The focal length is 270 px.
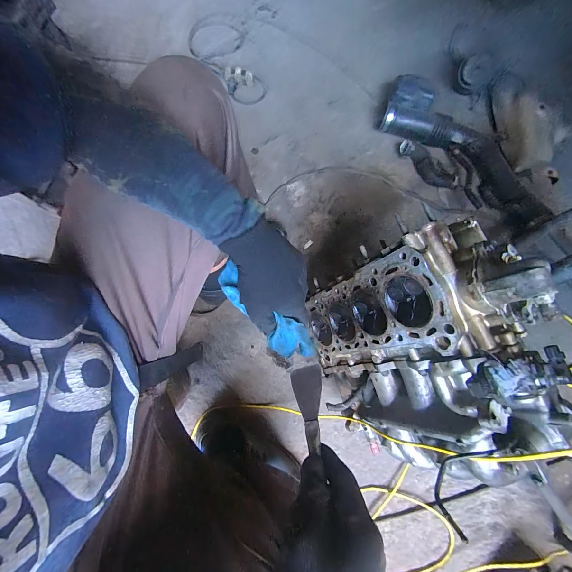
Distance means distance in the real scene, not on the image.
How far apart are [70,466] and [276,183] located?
0.75 m

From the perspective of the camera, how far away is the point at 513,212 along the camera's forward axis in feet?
2.48

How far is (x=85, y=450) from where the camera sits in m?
0.23

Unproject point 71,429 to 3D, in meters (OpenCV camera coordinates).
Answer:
(-0.186, 0.124, 0.233)

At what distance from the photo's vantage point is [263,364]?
2.301ft

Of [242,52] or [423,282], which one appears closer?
[423,282]

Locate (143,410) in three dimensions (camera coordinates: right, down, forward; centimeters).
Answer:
(-18.5, 16.2, 35.0)

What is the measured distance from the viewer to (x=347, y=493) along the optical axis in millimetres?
234

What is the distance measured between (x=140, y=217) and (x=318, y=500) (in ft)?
1.14

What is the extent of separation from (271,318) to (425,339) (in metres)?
0.22

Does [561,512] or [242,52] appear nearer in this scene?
[561,512]

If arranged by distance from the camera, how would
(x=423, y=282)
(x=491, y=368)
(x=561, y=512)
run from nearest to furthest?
(x=491, y=368), (x=423, y=282), (x=561, y=512)

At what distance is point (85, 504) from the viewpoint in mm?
225

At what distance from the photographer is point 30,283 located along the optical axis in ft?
0.98

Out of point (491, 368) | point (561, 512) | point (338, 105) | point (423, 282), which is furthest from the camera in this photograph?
point (338, 105)

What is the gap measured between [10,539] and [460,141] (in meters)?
1.11

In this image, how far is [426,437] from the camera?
430mm

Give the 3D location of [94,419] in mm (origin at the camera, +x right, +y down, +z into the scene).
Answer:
(-180, 126, 253)

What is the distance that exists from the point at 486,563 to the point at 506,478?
0.42 meters

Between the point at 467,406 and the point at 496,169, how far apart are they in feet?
2.48

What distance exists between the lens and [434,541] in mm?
634

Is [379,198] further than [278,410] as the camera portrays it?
Yes

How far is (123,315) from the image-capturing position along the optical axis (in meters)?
0.35
